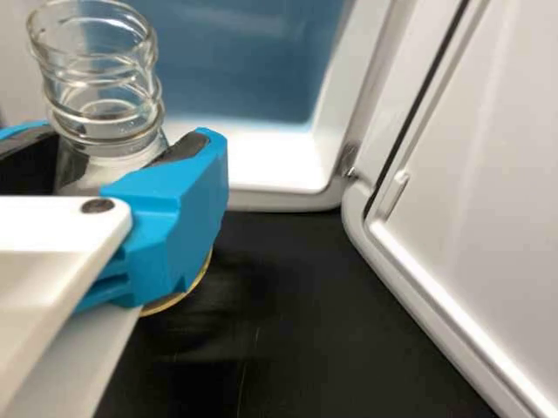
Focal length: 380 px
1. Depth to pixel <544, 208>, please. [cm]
17.9 centimeters.
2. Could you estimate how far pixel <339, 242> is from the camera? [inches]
I'd say 12.2 inches.
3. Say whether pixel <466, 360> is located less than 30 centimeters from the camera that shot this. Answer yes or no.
yes
